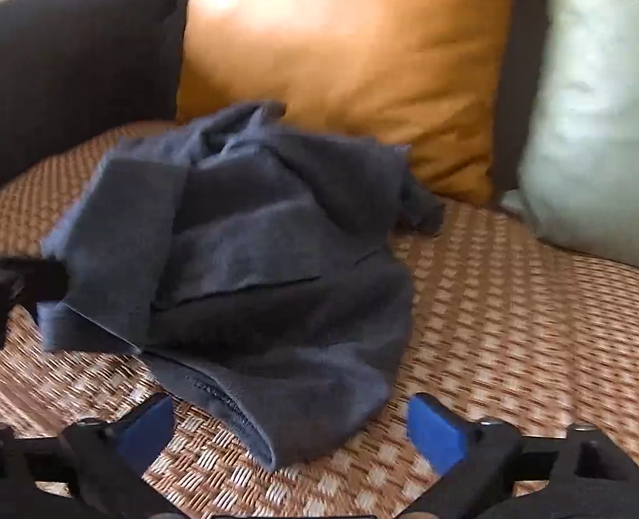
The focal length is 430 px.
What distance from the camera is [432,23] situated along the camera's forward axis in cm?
32.2

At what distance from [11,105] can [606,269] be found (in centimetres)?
64.3

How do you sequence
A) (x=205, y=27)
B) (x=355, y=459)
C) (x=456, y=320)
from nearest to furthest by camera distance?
(x=355, y=459) → (x=456, y=320) → (x=205, y=27)

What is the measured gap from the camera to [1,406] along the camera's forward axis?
174 millimetres

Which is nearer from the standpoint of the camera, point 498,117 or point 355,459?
point 355,459

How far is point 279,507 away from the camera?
153 millimetres

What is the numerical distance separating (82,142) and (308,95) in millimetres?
318

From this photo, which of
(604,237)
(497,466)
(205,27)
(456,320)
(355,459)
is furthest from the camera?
(205,27)

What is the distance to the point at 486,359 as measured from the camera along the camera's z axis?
229mm

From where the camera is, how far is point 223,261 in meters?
0.214

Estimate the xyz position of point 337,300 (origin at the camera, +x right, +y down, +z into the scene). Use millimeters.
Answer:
(10, 22, 229)

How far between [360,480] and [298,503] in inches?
1.10

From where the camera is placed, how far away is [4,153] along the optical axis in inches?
15.89

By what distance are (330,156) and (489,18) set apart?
208 mm

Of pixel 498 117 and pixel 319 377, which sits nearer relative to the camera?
pixel 319 377

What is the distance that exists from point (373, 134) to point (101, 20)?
41.7 cm

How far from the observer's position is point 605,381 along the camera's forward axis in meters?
0.215

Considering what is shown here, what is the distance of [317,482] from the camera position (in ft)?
0.536

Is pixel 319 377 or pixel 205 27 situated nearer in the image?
pixel 319 377

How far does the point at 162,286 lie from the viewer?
0.675 ft

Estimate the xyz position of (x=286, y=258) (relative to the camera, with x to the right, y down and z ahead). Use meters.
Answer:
(-0.017, 0.000, 0.222)

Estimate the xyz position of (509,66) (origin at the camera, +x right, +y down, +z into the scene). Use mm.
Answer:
(174, -180, 345)

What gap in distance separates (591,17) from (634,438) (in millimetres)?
319
